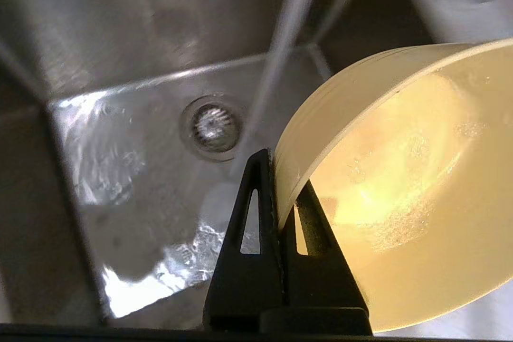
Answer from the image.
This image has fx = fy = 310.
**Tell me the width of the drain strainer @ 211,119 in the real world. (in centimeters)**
My estimate is 10.0 centimeters.

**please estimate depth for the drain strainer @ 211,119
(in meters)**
About 0.513 meters.

